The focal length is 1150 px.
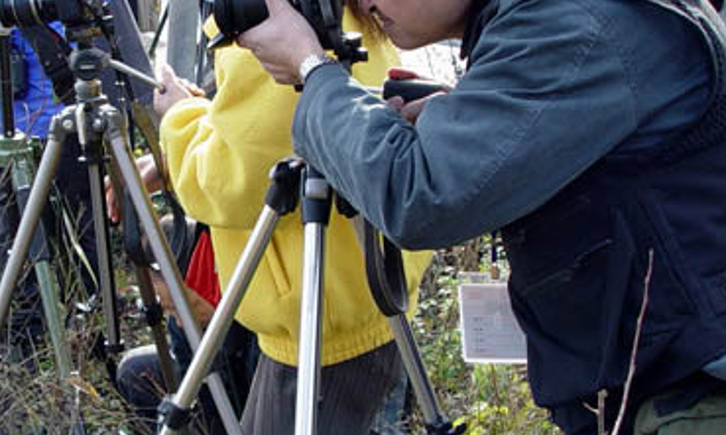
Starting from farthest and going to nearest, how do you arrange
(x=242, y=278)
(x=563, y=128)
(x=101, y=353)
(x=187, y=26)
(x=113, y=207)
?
(x=187, y=26) → (x=101, y=353) → (x=113, y=207) → (x=242, y=278) → (x=563, y=128)

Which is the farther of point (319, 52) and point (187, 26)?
point (187, 26)

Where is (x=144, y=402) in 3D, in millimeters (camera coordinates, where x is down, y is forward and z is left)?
(519, 3225, 613)

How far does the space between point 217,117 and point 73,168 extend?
1.78 meters

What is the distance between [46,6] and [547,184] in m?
1.39

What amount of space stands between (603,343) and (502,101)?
371 millimetres

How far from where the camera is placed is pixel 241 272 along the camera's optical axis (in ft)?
6.70

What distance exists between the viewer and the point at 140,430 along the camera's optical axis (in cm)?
338

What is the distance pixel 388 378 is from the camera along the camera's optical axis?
248 centimetres

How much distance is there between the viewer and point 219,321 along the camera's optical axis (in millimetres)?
2056

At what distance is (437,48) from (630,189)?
4.76 meters

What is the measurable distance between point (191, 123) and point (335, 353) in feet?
1.79

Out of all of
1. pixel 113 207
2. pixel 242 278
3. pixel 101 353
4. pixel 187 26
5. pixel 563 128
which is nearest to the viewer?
pixel 563 128

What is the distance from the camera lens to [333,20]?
72.8 inches

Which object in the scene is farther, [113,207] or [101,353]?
[101,353]

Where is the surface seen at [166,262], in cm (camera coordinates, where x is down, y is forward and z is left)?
(10, 244, 42)

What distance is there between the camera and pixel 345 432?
241 cm

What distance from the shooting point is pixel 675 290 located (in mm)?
1607

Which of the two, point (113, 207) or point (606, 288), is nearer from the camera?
point (606, 288)

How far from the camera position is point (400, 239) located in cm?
160

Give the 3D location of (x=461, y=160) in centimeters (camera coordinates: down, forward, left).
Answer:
(-8, 155, -13)

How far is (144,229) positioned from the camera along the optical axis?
2547 mm

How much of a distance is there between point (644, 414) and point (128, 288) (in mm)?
2808
